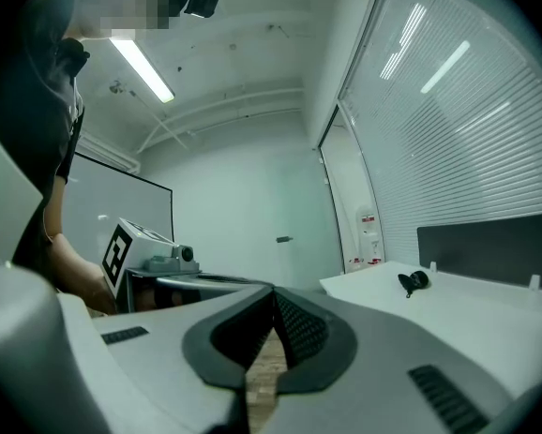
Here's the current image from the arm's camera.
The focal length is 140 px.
Operator: What's the distance to the surface at (301,111) from the camera position? Report lengths in metres. Answer in JSON.
Robot: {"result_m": 2.23}
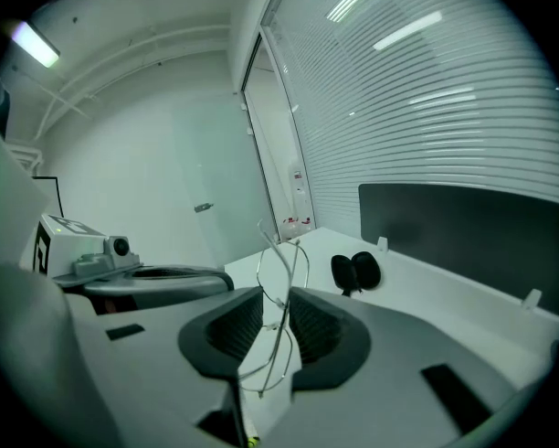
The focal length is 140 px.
Operator: What's the distance to the surface at (220,184) from the camera position? Report lengths in metres. Answer in JSON.
Robot: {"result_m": 1.41}
